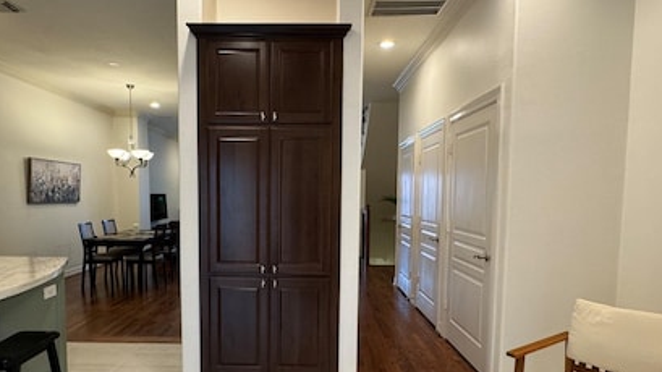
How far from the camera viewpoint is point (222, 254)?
9.36ft

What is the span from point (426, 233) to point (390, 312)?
1015 mm

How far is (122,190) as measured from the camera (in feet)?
28.6

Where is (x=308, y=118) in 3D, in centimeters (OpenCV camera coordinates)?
(-16, -43, 287)

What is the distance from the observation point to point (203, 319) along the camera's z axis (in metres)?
2.84

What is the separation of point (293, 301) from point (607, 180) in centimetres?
221

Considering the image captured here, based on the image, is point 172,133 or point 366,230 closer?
point 366,230

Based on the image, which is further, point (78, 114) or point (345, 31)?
point (78, 114)

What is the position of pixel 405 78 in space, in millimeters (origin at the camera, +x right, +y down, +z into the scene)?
(975, -1406, 6012)

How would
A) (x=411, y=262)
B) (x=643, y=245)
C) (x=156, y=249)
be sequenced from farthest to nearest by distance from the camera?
(x=156, y=249) → (x=411, y=262) → (x=643, y=245)

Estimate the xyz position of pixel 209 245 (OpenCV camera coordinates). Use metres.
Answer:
(-0.82, 0.40, 2.84)

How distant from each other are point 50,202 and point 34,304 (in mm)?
4781

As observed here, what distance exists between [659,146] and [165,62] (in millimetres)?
5172

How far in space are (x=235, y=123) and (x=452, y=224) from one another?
2.20 metres

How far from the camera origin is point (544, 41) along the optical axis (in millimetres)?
2987

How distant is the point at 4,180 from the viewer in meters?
5.62

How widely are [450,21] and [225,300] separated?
3195 millimetres

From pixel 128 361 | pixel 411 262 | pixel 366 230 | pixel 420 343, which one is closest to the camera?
pixel 128 361

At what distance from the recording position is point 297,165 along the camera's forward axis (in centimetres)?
287

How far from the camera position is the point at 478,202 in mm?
3426

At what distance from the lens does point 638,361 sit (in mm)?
2165

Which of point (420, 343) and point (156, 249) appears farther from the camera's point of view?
point (156, 249)

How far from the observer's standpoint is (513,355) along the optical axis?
2.13 metres
